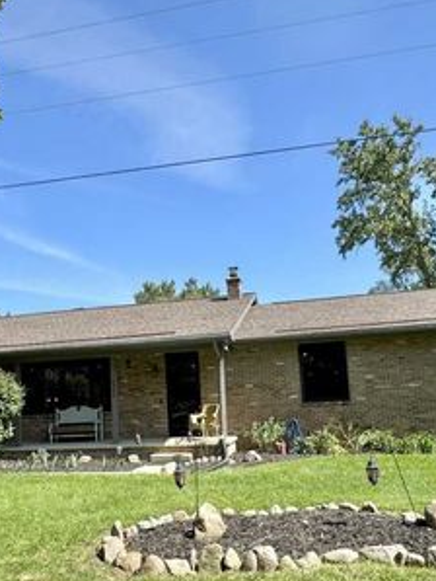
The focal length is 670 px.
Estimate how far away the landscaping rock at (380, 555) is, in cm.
543.4
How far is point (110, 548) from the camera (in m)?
6.00
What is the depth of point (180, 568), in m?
5.49
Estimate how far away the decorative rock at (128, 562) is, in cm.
569.5
